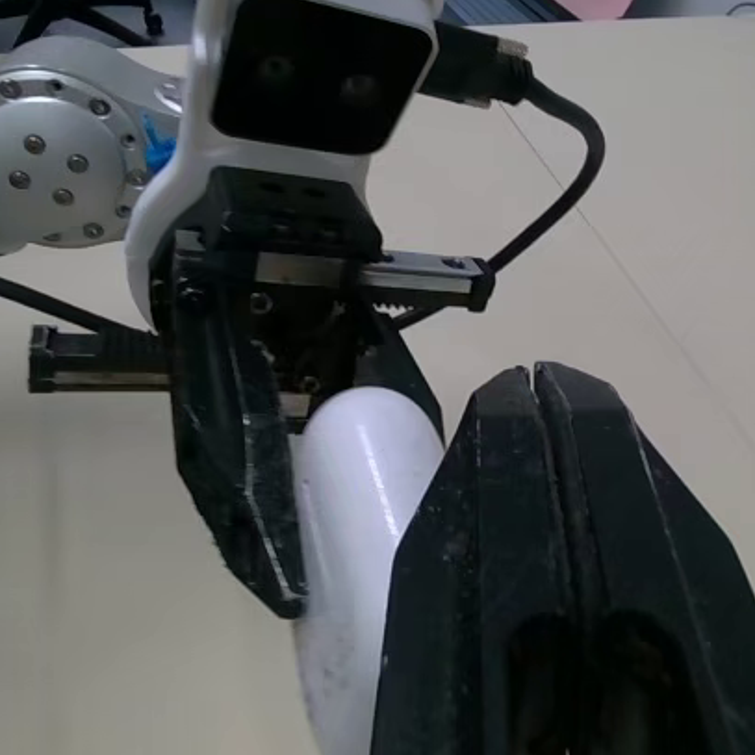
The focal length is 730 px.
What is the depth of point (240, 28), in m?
0.131
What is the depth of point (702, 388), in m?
0.363
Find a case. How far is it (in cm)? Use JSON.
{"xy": [368, 557], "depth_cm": 8.4}
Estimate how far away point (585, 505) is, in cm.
6.5
